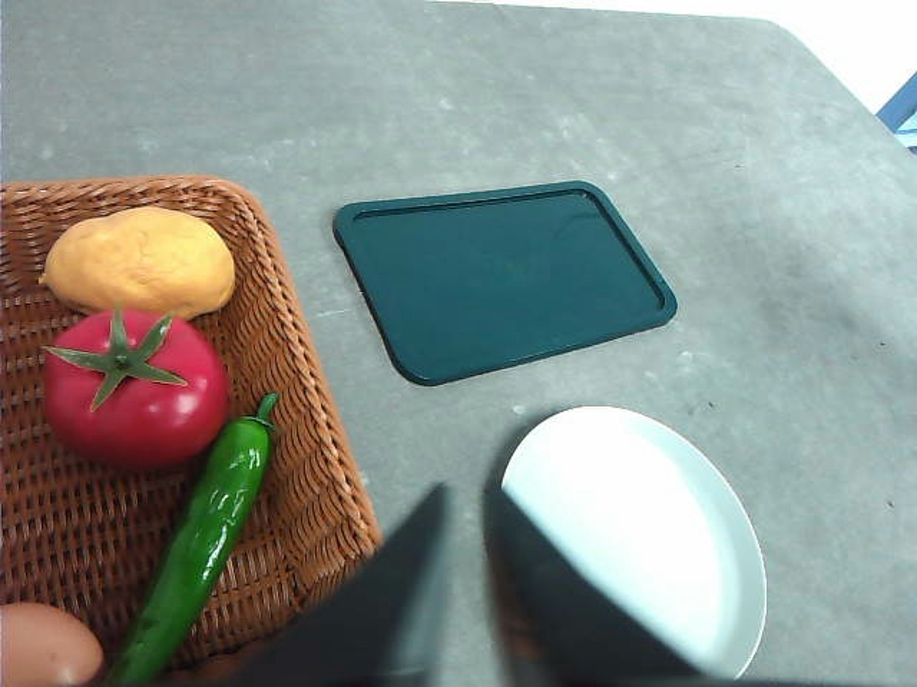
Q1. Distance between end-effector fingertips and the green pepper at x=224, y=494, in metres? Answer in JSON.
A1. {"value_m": 0.237}

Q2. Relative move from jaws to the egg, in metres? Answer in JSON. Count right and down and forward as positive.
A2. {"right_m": -0.168, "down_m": 0.134, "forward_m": 0.095}

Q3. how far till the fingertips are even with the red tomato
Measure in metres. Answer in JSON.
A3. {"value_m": 0.162}

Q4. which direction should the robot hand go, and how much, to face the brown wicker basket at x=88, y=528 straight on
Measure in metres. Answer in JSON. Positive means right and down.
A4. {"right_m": -0.190, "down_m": 0.129}

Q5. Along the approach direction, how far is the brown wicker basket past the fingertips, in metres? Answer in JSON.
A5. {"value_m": 0.167}

